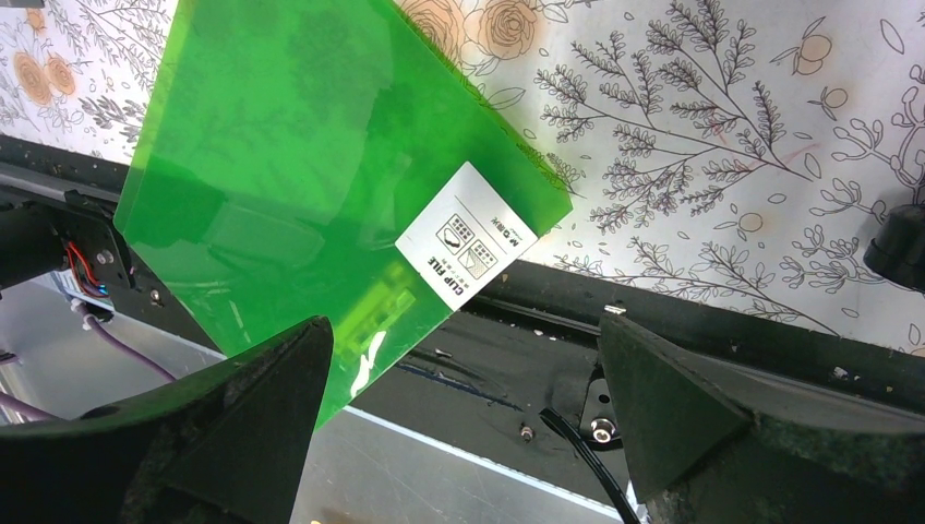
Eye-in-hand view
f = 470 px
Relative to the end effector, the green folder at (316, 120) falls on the left.
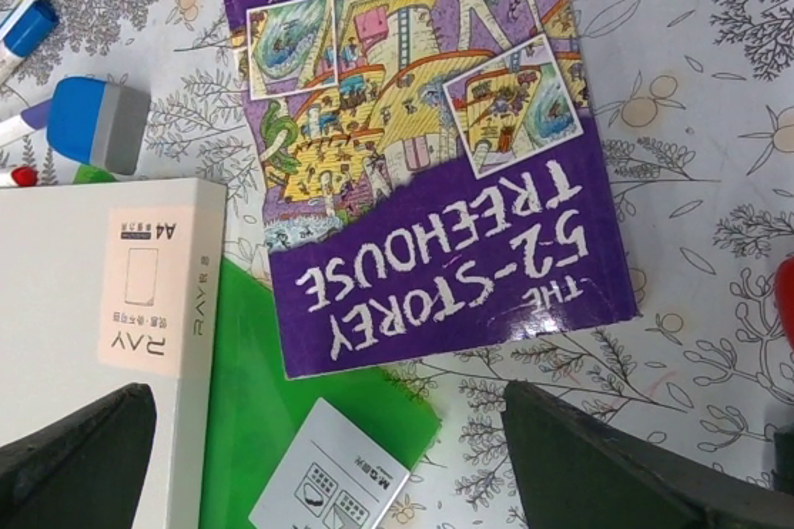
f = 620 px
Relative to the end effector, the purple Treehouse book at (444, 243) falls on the right.
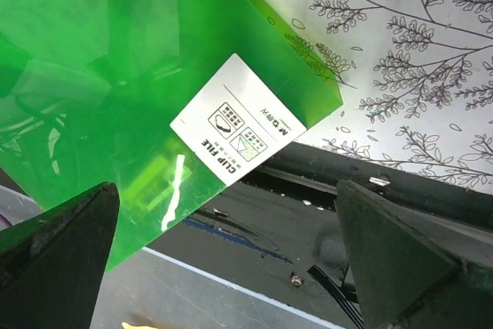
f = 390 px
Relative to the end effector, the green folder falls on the left.
